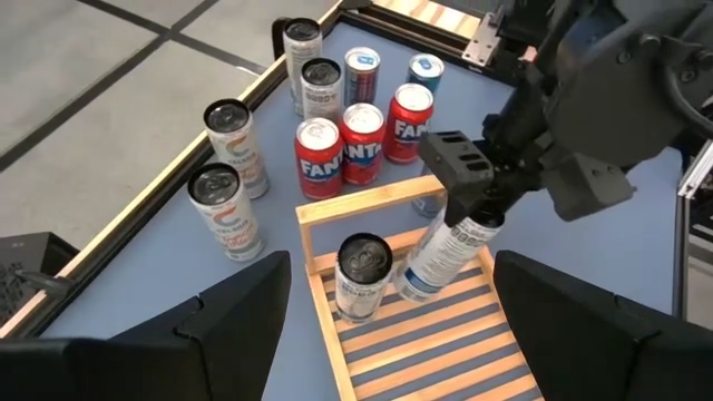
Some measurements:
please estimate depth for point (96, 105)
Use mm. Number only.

1628

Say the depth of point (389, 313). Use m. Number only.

0.475

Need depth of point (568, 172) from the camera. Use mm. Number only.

255

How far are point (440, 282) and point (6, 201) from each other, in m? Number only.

1.711

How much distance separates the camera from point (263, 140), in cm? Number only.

61.1

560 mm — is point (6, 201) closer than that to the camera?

no

